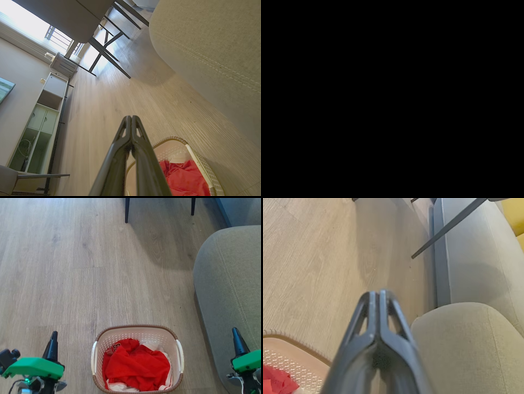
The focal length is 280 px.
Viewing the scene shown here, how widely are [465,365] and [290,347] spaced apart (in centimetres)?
37.3

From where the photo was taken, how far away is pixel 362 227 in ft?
3.341

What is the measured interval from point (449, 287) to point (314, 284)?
0.651 meters

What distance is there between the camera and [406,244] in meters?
1.255

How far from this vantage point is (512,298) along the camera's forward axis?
0.996m

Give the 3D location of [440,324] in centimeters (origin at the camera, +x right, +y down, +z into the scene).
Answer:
(12.2, 7.1, 73.5)

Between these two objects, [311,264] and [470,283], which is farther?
[470,283]

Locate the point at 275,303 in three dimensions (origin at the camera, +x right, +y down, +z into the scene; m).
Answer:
(-0.264, 0.016, 0.613)

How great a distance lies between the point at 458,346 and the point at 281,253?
1.592ft

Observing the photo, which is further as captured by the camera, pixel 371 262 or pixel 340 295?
pixel 371 262

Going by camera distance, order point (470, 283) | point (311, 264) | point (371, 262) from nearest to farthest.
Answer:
1. point (311, 264)
2. point (371, 262)
3. point (470, 283)

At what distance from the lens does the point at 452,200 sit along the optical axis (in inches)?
61.47

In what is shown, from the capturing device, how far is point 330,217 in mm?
889

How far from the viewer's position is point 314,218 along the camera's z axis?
0.824m

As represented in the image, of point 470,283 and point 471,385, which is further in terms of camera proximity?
point 470,283

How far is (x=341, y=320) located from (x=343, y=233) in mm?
319

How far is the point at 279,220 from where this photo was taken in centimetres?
70.9

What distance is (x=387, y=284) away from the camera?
3.274 feet

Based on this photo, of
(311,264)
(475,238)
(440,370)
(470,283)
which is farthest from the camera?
(475,238)

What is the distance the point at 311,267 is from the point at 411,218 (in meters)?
0.831

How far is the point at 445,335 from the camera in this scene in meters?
0.702

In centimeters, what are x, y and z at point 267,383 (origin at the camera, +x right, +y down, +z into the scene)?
(-19.8, 13.6, 43.9)

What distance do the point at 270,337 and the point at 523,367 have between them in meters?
0.540
